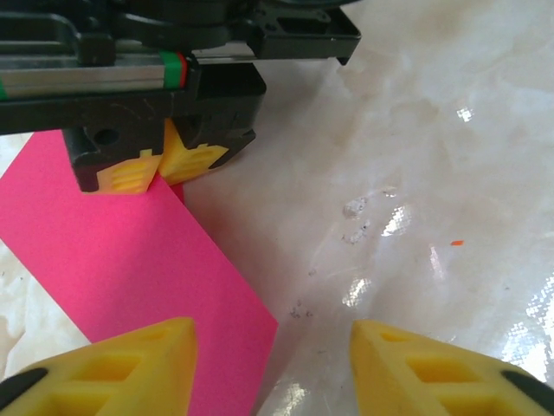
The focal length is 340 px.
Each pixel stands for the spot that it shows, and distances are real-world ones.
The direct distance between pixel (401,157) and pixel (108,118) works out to 10.4 cm.
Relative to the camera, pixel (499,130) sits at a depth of 12.3 cm.
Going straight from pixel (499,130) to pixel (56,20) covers 13.9 cm.
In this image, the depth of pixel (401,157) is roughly 13.3 cm.
